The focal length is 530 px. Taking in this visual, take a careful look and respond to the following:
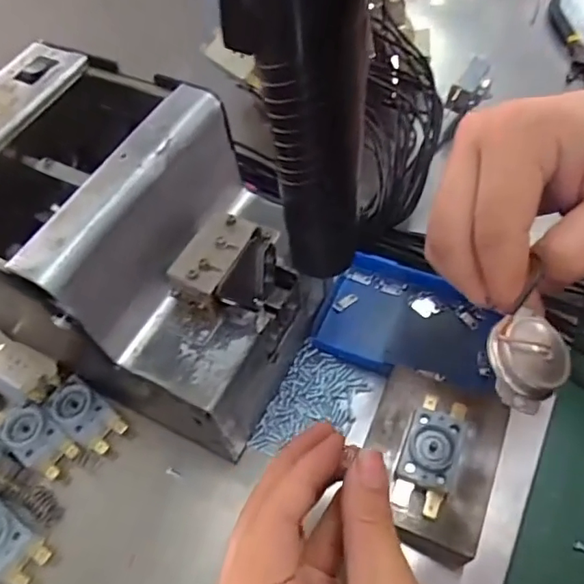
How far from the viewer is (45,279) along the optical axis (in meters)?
0.203

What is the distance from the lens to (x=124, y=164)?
23.2 centimetres

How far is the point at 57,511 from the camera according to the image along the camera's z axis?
0.300 m

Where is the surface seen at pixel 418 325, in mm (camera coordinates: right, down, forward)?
(79, 21, 335)

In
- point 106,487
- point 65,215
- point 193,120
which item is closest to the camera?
point 65,215

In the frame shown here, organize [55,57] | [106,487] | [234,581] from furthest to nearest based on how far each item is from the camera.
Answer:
1. [106,487]
2. [55,57]
3. [234,581]

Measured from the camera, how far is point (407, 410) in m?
0.282

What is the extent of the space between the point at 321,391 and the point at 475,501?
4.09 inches

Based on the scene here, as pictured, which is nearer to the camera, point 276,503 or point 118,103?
point 276,503

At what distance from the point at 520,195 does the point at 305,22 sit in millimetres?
101

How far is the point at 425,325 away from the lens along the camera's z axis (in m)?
0.335

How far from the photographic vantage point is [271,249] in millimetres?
265

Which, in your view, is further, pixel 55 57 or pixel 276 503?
pixel 55 57

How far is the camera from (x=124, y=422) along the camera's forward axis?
1.037 ft

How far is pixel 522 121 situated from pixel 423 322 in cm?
16.1

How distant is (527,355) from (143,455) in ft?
0.791

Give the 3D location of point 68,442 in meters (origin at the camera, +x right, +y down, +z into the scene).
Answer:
(-0.129, 0.086, 0.307)

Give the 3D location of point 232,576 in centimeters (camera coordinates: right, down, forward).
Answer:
(-2.1, 10.0, 18.8)

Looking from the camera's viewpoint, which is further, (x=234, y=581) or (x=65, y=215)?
(x=65, y=215)

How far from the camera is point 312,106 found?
18.9 centimetres

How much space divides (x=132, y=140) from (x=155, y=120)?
1.5 cm

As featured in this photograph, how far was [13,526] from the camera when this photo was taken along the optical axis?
279 mm

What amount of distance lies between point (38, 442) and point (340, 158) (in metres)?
0.232
